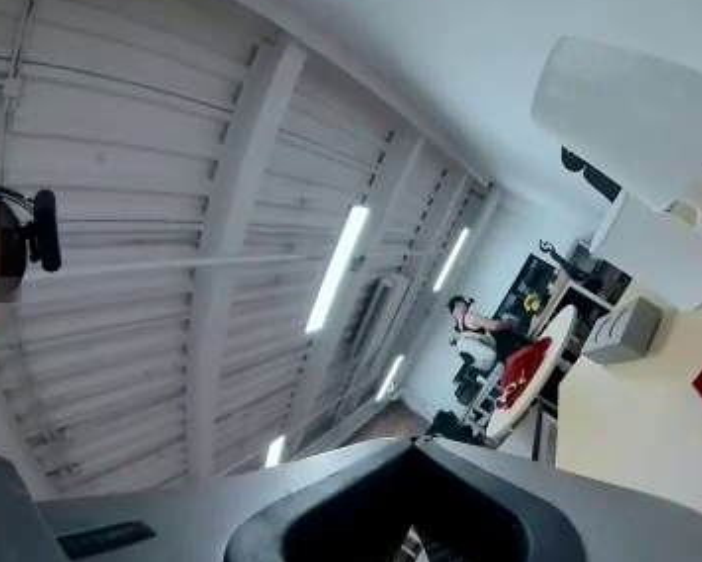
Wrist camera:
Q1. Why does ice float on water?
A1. Ice floats because it is less dense than liquid water.

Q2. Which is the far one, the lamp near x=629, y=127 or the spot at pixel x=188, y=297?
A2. spot at pixel x=188, y=297

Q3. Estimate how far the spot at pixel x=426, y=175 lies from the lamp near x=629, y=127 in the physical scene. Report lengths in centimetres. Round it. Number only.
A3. 442

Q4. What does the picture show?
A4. A tilted view of a room with a white beamed ceiling, long bright lights, a seated person, and a round table with something red on it.

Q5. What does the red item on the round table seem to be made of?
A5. Fabric, it seems

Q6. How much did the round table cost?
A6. I can't tell the table's price from the photo.

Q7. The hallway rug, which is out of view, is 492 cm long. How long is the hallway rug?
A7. 492 cm

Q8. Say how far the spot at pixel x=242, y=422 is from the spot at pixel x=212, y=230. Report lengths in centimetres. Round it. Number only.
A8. 311

